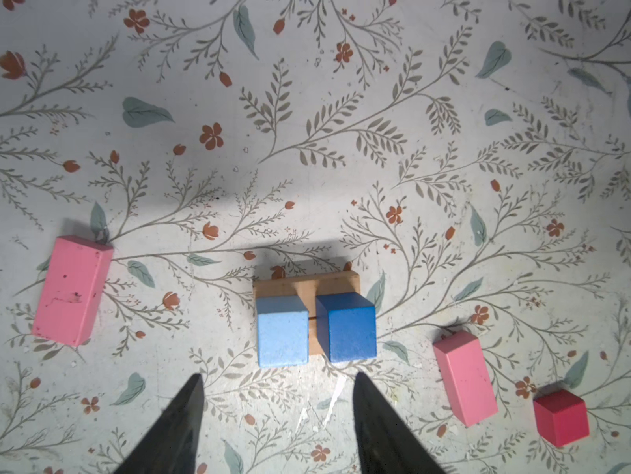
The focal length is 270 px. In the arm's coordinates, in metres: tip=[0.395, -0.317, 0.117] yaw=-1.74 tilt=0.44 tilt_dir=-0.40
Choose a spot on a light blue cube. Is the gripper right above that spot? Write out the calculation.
Light blue cube: pixel (282, 330)
Spot straight below the gripper: (264, 328)
Gap right in the picture ≈ 0.010 m
Gap up in the picture ≈ -0.001 m
Picture right, in the arm's axes = (cos(yaw), sin(yaw)) = (cos(-1.74), sin(-1.74)) = (-0.168, -0.986)
Picture up, in the arm's axes = (-sin(yaw), cos(yaw)) = (0.986, -0.168)
Move = gap right × picture right + gap up × picture up = 0.010 × (-0.168, -0.986) + (-0.001) × (0.986, -0.168) = (-0.003, -0.010) m
New position = tip + move = (0.395, -0.317) + (-0.003, -0.010) = (0.392, -0.327) m
Length of the move = √((-0.003)² + (-0.010)²) = 0.010 m
Lined up (within 0.02 m)? 0.010 < 0.02, so yes
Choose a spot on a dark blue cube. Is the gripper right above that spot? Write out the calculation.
Dark blue cube: pixel (348, 328)
Spot straight below the gripper: (264, 328)
Gap right in the picture ≈ 0.050 m
Gap up in the picture ≈ -0.002 m
Picture right, in the arm's axes = (cos(yaw), sin(yaw)) = (cos(-1.74), sin(-1.74)) = (-0.168, -0.986)
Picture up, in the arm's axes = (-sin(yaw), cos(yaw)) = (0.986, -0.168)
Move = gap right × picture right + gap up × picture up = 0.050 × (-0.168, -0.986) + (-0.002) × (0.986, -0.168) = (-0.010, -0.049) m
New position = tip + move = (0.395, -0.317) + (-0.010, -0.049) = (0.385, -0.366) m
Length of the move = √((-0.010)² + (-0.049)²) = 0.050 m
Lined up (within 0.02 m)? 0.050 ≥ 0.02, so no
